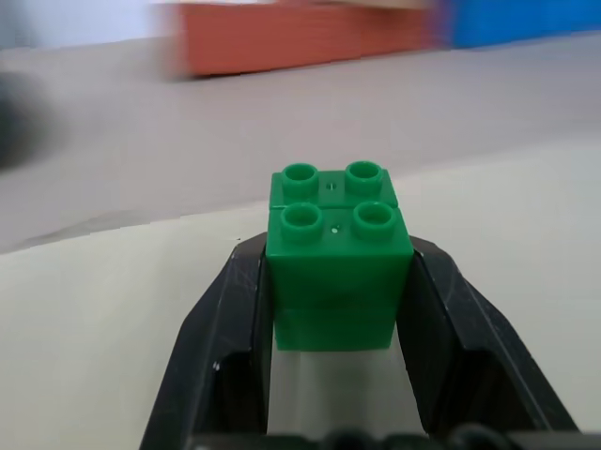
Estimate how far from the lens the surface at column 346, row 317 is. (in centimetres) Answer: 9.1
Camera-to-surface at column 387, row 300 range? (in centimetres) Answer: 8.6
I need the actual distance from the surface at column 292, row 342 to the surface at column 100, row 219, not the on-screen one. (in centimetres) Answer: 11.8
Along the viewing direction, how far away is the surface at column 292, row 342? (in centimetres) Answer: 9.5
